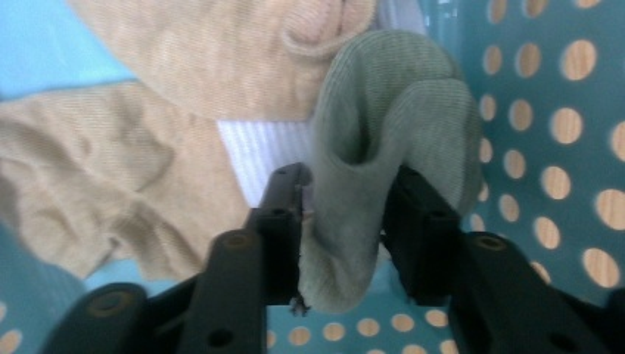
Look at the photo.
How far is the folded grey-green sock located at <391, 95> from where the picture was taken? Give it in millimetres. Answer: 81 mm
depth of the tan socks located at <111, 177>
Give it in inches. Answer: 4.8 in
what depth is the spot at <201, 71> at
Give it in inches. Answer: 4.0 in
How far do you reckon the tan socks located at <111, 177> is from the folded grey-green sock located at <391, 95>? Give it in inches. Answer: 4.3 in
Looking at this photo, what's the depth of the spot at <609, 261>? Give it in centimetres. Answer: 7.2 cm
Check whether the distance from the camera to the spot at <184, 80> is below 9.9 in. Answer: yes
